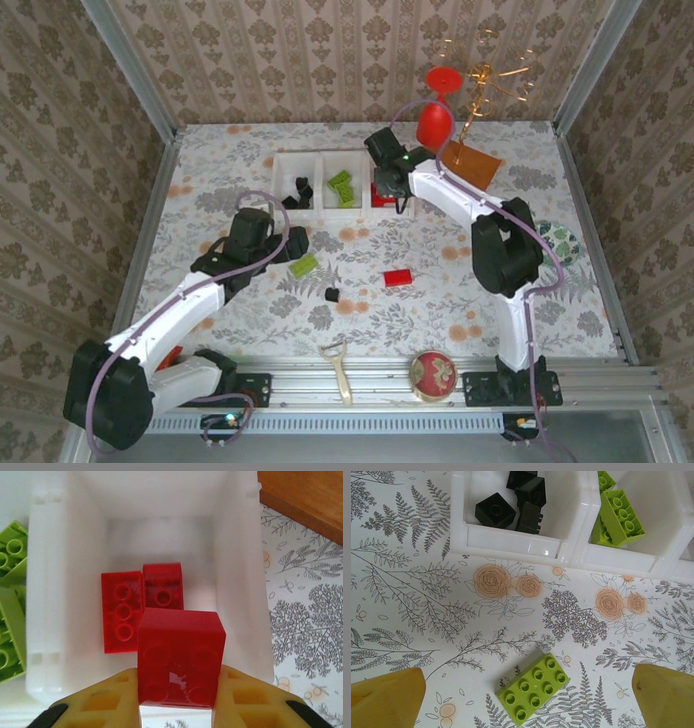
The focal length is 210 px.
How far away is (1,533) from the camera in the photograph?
0.171 metres

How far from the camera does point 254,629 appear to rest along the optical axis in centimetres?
11.2

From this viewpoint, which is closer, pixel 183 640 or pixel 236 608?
pixel 183 640

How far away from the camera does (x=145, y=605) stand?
166 mm

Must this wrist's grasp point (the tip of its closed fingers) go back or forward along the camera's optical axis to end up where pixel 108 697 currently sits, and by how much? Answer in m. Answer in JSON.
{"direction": "back", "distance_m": 0.022}

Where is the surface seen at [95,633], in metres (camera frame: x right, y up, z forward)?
(-0.057, -0.025, 0.153)

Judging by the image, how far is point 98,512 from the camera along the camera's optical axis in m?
0.170

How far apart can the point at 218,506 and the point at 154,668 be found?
0.472 feet

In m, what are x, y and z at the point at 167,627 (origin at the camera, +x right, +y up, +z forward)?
(-0.002, -0.010, 0.076)

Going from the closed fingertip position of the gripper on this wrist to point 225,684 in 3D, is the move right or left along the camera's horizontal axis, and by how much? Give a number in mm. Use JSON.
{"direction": "right", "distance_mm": 17}

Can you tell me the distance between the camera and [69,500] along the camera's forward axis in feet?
0.395

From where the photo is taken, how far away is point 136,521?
19.3 centimetres

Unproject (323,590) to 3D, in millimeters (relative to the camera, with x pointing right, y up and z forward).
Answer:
(141, 9, 193)

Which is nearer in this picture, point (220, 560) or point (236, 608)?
point (236, 608)

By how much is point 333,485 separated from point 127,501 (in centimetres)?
18.1

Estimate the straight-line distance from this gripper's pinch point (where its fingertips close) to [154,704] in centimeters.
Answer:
1.4

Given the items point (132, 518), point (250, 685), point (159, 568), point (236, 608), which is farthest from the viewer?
point (132, 518)

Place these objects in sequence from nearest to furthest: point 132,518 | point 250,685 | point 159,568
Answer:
point 250,685 < point 159,568 < point 132,518

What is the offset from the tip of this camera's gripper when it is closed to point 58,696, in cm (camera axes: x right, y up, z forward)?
(-6.3, -1.7, 1.8)

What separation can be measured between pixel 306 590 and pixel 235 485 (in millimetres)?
124

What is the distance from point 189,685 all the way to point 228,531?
10.8 centimetres

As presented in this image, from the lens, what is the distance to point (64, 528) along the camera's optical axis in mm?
117

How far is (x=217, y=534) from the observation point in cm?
18.2

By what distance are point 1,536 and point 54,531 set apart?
0.312ft

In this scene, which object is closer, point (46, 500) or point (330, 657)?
point (46, 500)

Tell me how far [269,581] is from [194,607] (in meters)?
0.074

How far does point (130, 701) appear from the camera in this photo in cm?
6.4
